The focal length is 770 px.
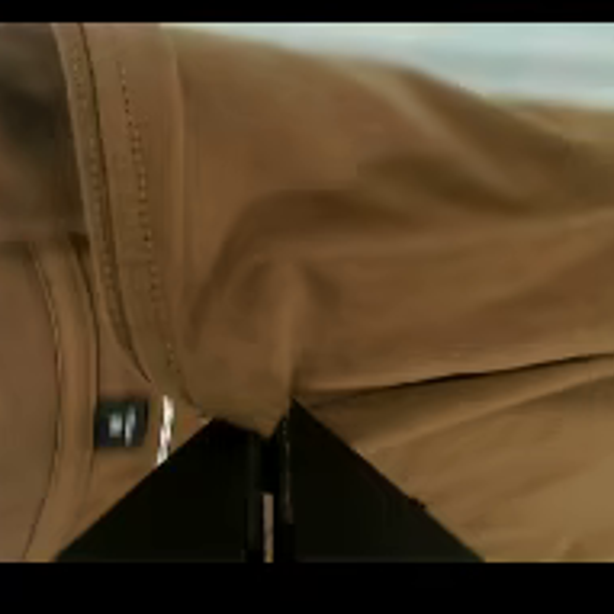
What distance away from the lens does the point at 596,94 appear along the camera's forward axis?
0.25m

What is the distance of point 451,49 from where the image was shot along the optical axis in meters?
0.22

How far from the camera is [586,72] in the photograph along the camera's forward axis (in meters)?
0.24

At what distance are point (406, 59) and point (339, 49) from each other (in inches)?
0.85

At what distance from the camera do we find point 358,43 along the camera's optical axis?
21.2 cm

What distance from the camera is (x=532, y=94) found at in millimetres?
240

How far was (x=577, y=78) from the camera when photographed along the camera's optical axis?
0.24 metres

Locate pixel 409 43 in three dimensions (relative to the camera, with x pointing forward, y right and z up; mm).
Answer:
(218, 29, 74)

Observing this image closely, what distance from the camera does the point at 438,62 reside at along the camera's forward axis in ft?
0.73

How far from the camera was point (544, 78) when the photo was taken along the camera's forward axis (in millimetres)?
240

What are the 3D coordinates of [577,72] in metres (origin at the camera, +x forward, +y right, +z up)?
(0.243, 0.084, 0.073)

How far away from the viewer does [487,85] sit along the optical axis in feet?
0.77

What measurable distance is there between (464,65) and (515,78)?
0.02 m

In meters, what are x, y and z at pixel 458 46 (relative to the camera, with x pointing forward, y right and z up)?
(0.224, 0.044, 0.075)
